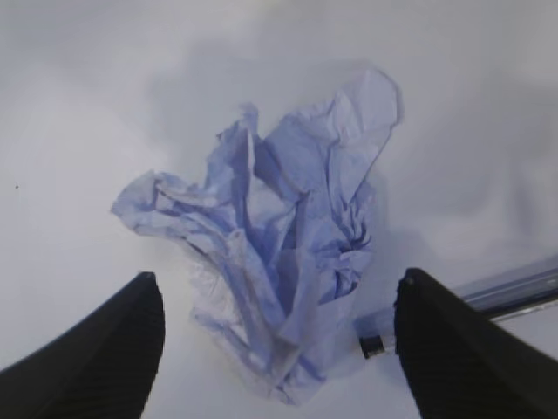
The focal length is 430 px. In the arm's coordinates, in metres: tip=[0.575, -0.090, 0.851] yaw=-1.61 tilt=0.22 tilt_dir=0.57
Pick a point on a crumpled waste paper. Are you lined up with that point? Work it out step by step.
Crumpled waste paper: at (279, 253)
Where the gripper would land: (276, 282)
Gap right in the image ≈ 0.001 m
Gap up in the image ≈ 0.007 m
Image right, in the arm's axes = (cos(yaw), sin(yaw)) = (cos(-1.61), sin(-1.61)) = (-0.039, -0.999)
Image up, in the arm's axes = (-sin(yaw), cos(yaw)) = (0.999, -0.039)
Move = gap right × image right + gap up × image up = 0.001 × (-0.039, -0.999) + 0.007 × (0.999, -0.039) = (0.007, -0.001) m
Target = tip + move = (0.575, -0.090) + (0.007, -0.001) = (0.582, -0.091) m
Distance to move = √(0.007² + (-0.001)²) = 0.007 m
Lined up (within 0.02 m)? 0.007 < 0.02, so yes
